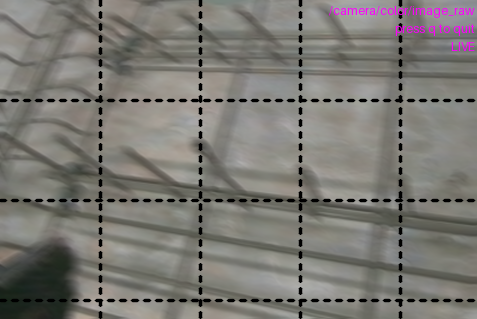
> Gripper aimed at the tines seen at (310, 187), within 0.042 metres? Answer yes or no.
no
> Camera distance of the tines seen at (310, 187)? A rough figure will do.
0.29 metres
